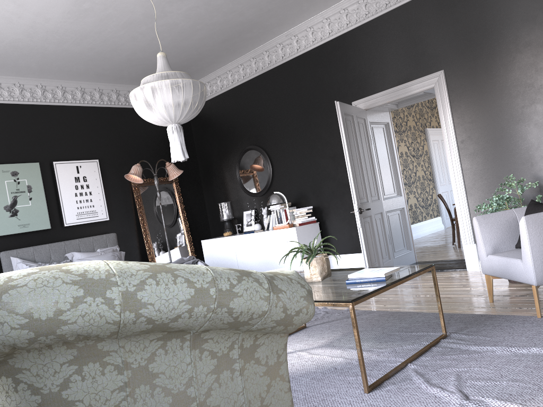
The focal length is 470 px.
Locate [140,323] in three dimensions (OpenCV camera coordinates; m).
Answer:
(-0.36, 0.30, 1.29)

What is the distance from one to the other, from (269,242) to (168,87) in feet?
11.6

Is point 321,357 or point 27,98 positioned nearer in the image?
point 321,357

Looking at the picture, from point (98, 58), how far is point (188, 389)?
21.8 ft

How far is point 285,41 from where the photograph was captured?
7.48m

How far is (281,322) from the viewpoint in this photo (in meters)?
1.64

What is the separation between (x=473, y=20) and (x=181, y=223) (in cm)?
590

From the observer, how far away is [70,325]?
1.18 meters

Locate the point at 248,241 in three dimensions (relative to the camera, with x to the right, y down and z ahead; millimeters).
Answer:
(-374, 473, 7797)

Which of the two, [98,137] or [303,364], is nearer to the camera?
[303,364]

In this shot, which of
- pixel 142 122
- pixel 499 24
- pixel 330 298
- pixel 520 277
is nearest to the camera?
pixel 330 298

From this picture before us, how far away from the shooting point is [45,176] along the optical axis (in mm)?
7445

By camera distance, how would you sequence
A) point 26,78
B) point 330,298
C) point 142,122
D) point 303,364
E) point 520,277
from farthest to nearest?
point 142,122
point 26,78
point 520,277
point 303,364
point 330,298

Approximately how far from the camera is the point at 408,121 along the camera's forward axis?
36.4 feet

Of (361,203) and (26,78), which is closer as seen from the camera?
(361,203)

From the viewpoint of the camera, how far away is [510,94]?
534cm

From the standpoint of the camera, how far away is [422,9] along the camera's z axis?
5929 millimetres

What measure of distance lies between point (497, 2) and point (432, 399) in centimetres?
469

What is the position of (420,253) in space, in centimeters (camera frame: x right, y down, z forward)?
(262, 71, 826)

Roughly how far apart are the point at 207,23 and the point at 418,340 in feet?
16.6

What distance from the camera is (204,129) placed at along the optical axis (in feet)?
30.4

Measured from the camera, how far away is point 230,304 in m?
1.45

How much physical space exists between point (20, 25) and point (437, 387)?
590 centimetres
